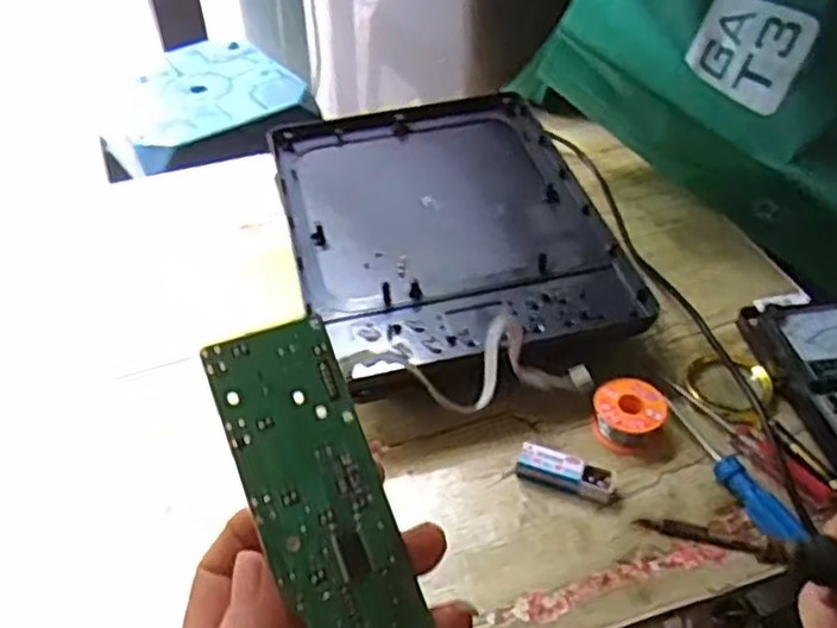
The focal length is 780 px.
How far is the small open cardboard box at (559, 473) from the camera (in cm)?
58.4
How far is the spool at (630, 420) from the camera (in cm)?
61.6
